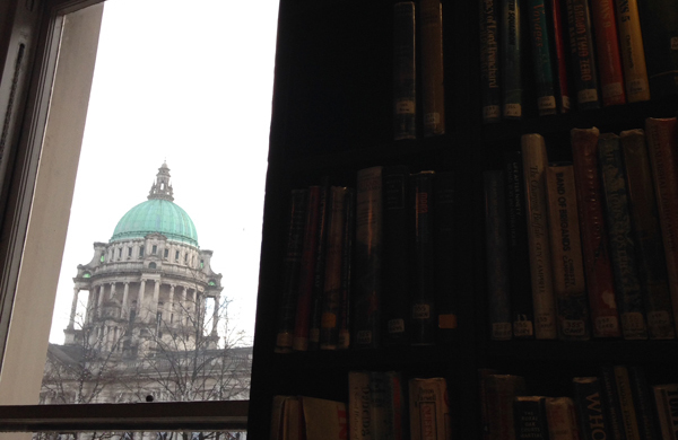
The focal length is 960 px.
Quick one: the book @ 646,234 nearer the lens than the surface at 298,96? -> Yes
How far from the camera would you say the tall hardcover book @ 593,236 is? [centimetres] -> 107.6 centimetres
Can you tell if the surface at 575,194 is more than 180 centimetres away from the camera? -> No
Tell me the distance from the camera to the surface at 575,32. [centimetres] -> 115.2 centimetres
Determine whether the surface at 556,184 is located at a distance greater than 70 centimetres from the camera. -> Yes
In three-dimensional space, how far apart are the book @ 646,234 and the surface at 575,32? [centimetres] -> 26.6 centimetres
